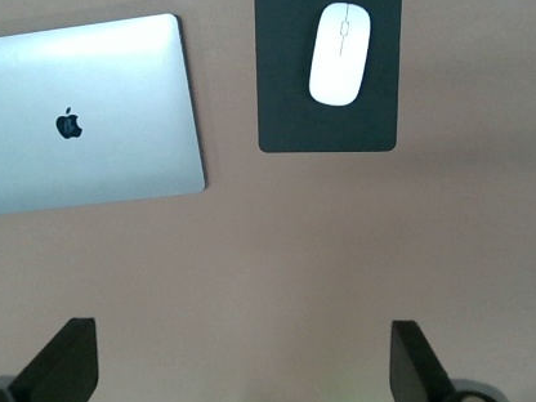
### State the lateral offset of the mouse near (343, 32) with respect to the gripper tips. Use centimetres.
8.4 right

### In the approach direction, what's the distance between the fingertips and the mouse near (343, 32) in centimetres? Leave out the unit.
39.5

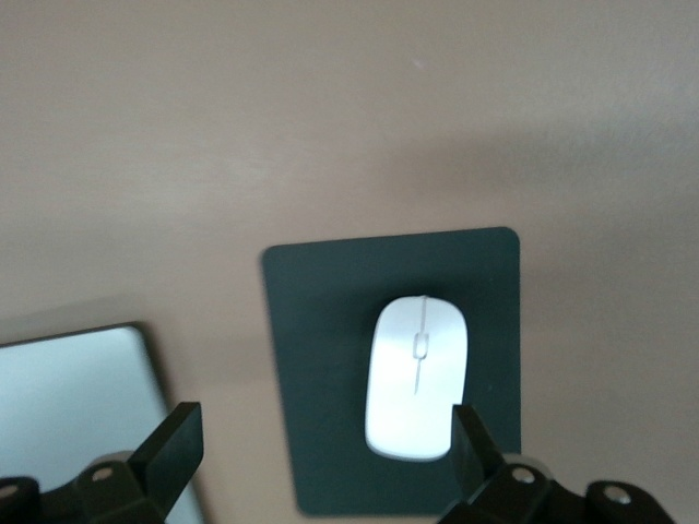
### State the lateral offset of the mouse near (418, 359) with respect to the gripper tips. Use centimetres.
5.0 right

### In the approach direction, what's the distance between the fingertips and the mouse near (418, 359) in centimetres? Leave out the unit.
9.2

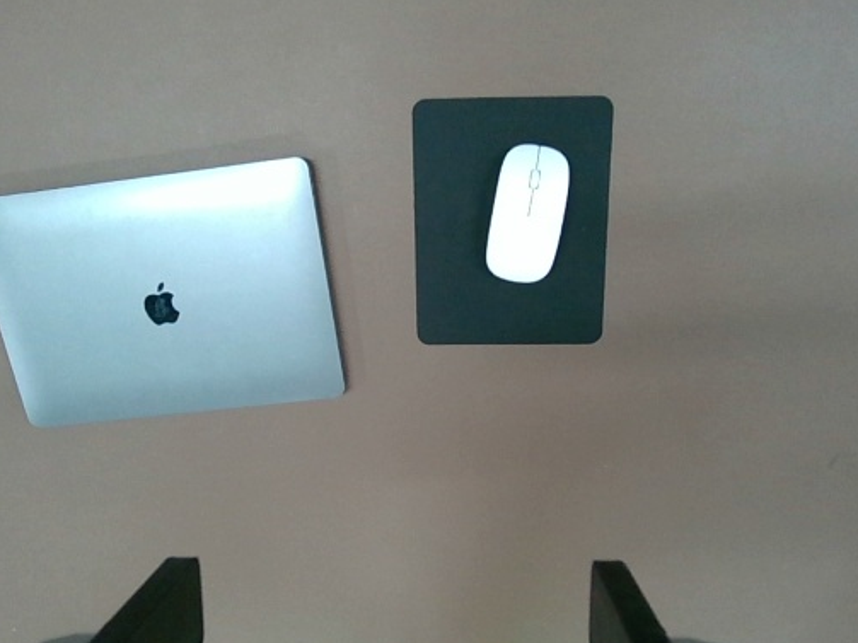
### State the lateral offset of the mouse near (531, 188) with respect to the gripper tips. Use centimetres.
8.6 right

### In the approach direction, what's the distance between the fingertips and the mouse near (531, 188) in centimetres? Leave out the unit.
38.4

